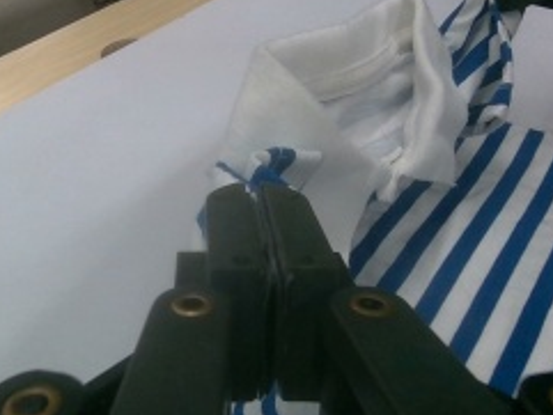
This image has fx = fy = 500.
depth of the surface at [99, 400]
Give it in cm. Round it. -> 6 cm from the camera.
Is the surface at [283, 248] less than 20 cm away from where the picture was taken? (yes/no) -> Yes.
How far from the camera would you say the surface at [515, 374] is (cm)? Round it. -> It's 21 cm away.
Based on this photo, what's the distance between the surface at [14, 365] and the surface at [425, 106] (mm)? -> It comes to 196 mm.
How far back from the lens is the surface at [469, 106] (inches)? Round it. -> It's 9 in away.
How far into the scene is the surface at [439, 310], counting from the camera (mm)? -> 231 mm from the camera.
